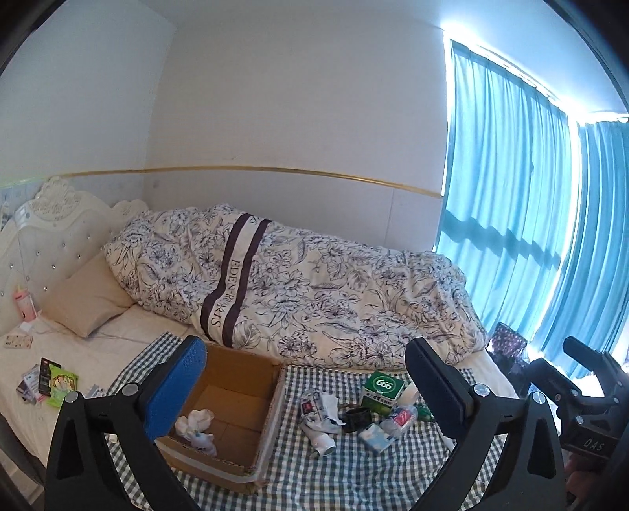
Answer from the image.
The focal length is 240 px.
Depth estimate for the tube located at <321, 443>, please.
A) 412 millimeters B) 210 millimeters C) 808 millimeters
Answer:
A)
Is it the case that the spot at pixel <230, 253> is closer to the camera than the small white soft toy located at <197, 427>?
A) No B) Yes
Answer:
A)
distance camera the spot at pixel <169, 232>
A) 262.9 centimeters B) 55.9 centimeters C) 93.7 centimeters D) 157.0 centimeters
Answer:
C)
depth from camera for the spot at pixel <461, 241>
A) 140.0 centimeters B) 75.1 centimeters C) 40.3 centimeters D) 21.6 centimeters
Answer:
A)
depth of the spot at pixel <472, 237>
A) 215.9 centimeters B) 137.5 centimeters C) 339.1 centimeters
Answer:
B)
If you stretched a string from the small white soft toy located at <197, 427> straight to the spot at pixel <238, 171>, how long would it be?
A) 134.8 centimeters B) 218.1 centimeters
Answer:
A)
